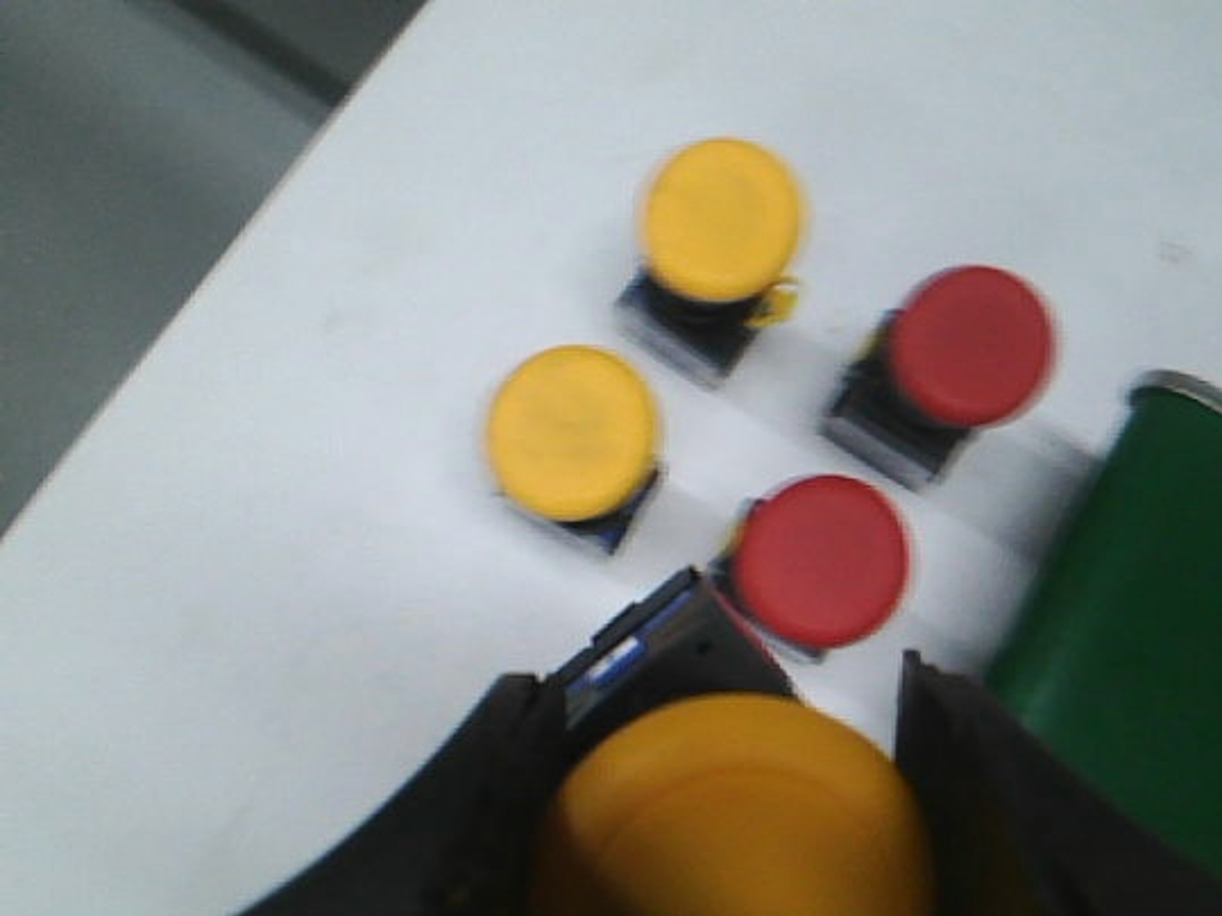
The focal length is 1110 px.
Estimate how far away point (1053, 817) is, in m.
0.09
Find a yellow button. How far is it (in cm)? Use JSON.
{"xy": [572, 436], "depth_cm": 23.5}
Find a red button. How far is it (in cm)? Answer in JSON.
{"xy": [969, 352], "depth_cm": 24.7}
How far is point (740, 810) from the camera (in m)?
0.10
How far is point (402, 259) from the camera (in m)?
0.32
